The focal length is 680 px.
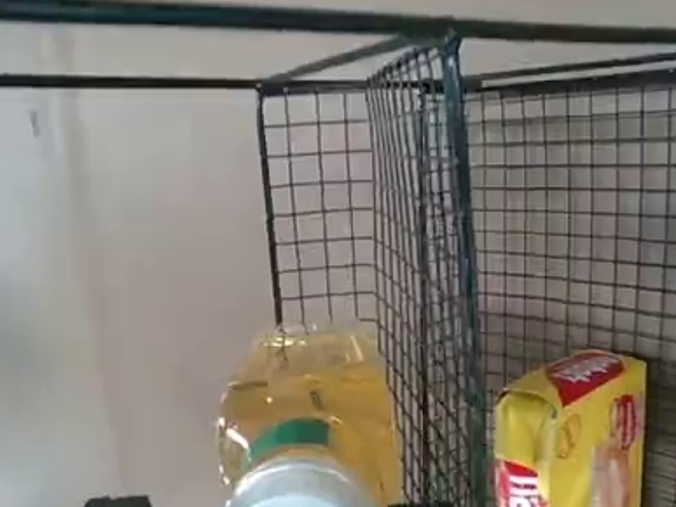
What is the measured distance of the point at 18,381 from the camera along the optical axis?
989 millimetres

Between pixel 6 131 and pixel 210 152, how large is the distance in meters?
0.42

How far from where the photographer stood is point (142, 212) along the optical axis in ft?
2.22

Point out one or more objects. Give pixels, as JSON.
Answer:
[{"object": "bottle", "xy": [299, 411]}]

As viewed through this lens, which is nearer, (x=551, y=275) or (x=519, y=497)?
(x=519, y=497)

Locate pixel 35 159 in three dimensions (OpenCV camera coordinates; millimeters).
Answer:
(-368, -113, 819)

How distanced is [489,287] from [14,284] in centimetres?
74.5

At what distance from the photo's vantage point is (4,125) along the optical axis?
2.834 feet

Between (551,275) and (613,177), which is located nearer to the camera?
(613,177)

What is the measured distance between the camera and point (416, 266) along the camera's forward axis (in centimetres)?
45.1

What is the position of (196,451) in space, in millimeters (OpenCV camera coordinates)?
(-147, 205, 680)

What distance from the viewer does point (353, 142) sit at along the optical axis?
476 mm

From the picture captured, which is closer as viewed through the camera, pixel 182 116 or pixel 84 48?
pixel 182 116

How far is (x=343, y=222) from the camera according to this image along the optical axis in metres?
0.49

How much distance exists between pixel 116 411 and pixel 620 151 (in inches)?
25.26

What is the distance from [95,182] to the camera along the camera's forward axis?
73.2 cm

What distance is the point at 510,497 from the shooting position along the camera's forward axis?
313mm

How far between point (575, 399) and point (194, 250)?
1.325 feet
